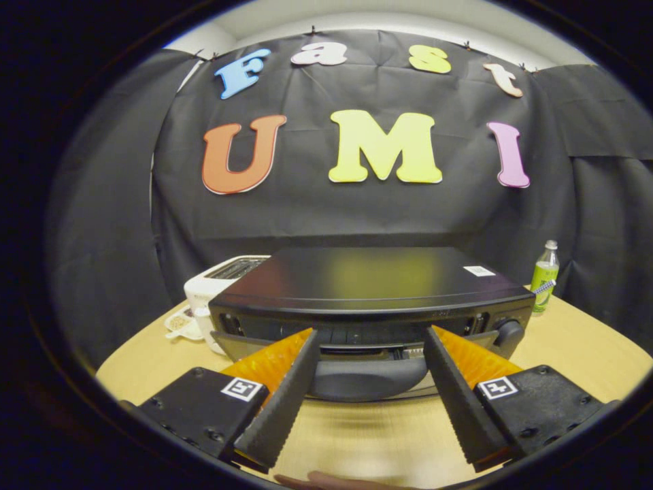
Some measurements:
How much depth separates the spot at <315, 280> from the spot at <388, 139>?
366 mm
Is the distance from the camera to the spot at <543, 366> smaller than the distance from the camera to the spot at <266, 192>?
Yes
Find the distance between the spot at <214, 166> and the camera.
667 mm
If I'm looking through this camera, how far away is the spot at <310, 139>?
634 mm
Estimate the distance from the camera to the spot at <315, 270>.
275 mm
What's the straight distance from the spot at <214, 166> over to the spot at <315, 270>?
654 mm
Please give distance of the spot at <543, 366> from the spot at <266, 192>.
717 mm
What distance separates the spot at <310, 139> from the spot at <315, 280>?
580 mm
